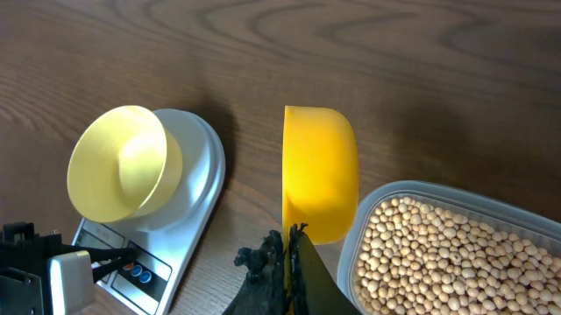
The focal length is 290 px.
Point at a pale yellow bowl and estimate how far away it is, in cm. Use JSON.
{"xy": [125, 167], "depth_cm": 32.4}
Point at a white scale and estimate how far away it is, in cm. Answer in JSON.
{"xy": [162, 233], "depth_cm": 30.7}
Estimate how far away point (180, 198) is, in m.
0.295
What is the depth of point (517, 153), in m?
0.257
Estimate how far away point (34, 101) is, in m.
0.466
